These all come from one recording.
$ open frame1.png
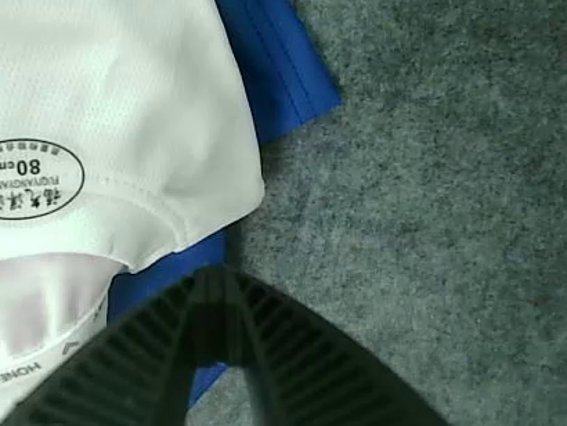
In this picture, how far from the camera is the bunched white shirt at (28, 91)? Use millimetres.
152
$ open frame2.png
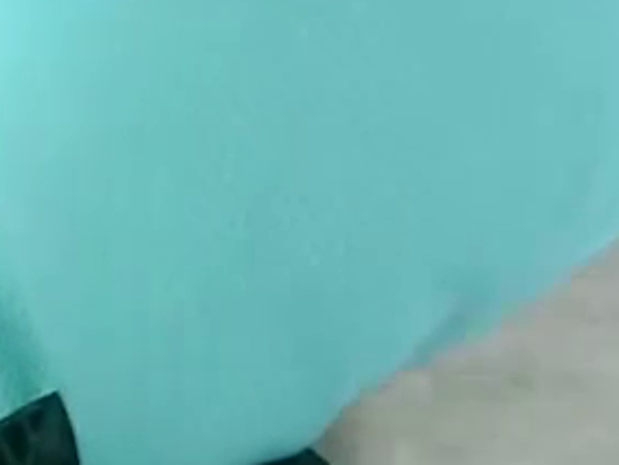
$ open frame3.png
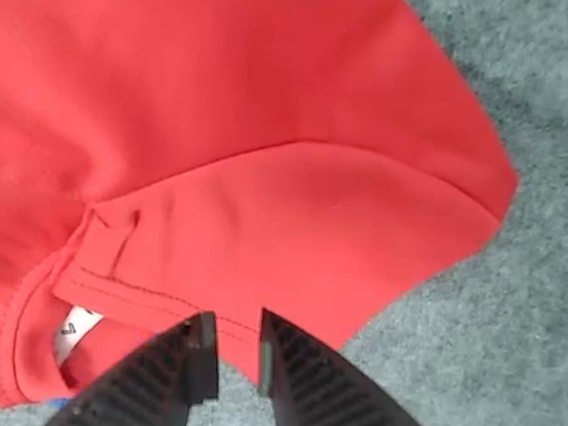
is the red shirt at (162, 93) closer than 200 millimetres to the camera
Yes
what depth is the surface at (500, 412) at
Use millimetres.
217
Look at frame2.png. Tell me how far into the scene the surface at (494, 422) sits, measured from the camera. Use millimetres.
209
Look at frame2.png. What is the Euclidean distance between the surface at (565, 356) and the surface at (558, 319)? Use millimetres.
8
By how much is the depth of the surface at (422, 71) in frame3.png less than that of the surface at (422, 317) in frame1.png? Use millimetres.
90
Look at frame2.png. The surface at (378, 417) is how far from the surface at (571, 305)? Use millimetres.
46
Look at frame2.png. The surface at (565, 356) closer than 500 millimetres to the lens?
Yes
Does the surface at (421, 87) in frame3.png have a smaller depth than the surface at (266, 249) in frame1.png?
Yes
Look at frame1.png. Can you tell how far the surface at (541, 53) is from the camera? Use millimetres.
230
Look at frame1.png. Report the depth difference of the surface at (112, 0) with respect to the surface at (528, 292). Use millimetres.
-94
